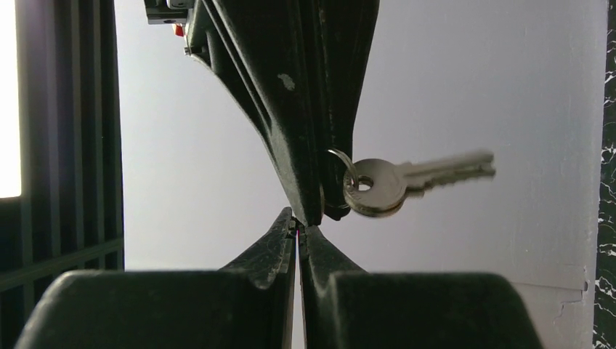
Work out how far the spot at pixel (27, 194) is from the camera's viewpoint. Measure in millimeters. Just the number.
2037
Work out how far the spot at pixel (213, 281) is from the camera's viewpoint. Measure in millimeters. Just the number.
34
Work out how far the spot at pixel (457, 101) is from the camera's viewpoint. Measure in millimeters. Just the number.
584
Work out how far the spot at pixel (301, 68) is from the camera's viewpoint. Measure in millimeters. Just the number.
89
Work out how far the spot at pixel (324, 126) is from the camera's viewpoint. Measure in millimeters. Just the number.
95
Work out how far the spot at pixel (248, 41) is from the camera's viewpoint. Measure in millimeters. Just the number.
86
